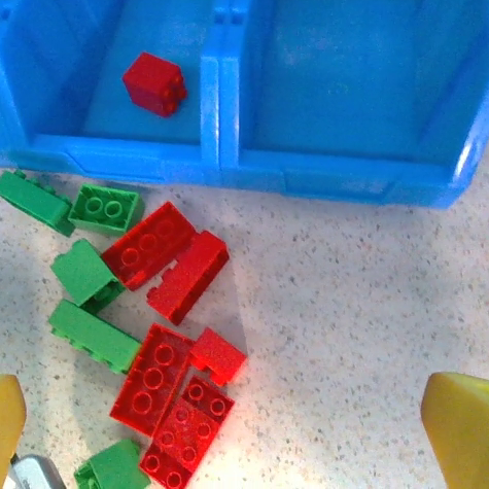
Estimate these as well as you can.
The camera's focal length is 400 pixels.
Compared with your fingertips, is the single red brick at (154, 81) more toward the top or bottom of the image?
Top
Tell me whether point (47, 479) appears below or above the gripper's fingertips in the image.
Below
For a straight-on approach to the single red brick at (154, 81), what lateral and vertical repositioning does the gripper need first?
Left by 52 millimeters and up by 48 millimeters
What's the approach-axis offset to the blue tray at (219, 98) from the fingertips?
182 millimeters
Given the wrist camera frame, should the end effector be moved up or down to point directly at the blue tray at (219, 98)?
Up
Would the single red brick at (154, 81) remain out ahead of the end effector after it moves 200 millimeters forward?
Yes
